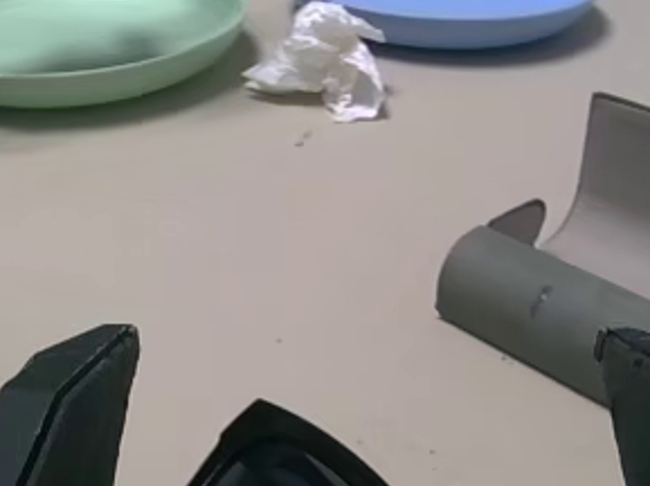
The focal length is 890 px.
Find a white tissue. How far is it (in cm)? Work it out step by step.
Pixel: (322, 57)
Edge pixels: (313, 91), (342, 8)
Apparent size = sqrt((342 - 313)^2 + (91 - 8)^2) = 88 px
Physical size ≈ 4.0 cm
Distance = focal length * physical size / apparent size = 890 * 4.0 / 88 = 40.5 cm
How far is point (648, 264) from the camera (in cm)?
30.3
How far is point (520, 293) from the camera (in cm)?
26.1
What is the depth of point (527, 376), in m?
0.261
